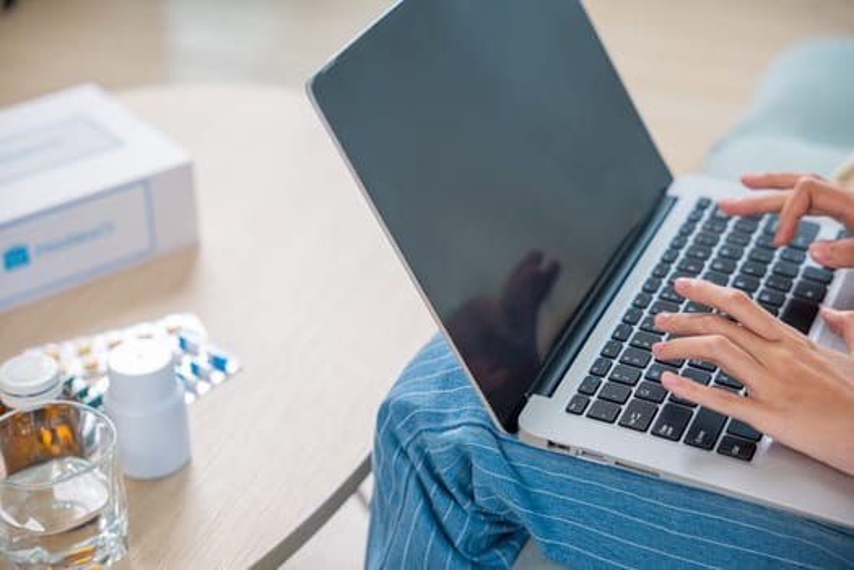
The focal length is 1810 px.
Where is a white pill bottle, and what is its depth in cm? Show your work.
Location: (147, 409)
Edges: (135, 341), (158, 476)
Span in pixels = sqrt((158 - 135)^2 + (476 - 341)^2) = 137 px
Actual span: about 9.2 cm
Distance = focal length * actual span / span in pixels = 1810 * 9.2 / 137 = 121.5 cm
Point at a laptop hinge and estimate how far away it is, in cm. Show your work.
Location: (599, 300)
Edges: (526, 398), (669, 196)
Span in pixels = sqrt((669 - 526)^2 + (398 - 196)^2) = 247 px
Actual span: about 18.0 cm
Distance = focal length * actual span / span in pixels = 1810 * 18.0 / 247 = 131.9 cm
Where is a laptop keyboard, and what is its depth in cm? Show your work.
Location: (635, 337)
Edges: (622, 425), (801, 223)
Span in pixels = sqrt((801 - 622)^2 + (425 - 223)^2) = 270 px
Actual span: about 19.7 cm
Distance = focal length * actual span / span in pixels = 1810 * 19.7 / 270 = 132.1 cm
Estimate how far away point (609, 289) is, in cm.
133.5
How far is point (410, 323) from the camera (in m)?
1.42
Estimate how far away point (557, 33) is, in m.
1.37
